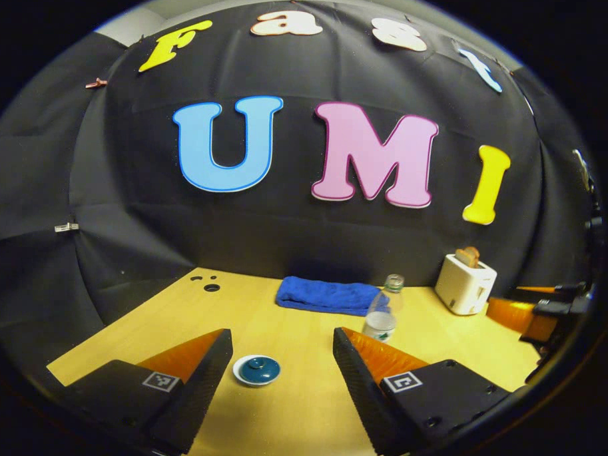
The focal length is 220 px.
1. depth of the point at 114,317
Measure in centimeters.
Maybe 54.1 cm.
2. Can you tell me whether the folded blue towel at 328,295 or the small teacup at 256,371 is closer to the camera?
The small teacup, by the look of it.
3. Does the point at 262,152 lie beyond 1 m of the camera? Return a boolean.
false
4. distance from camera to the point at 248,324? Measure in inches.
The depth is 18.5 in.
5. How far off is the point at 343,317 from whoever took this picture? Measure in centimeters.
Maybe 52.6 cm.
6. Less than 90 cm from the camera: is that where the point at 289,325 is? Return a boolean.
true
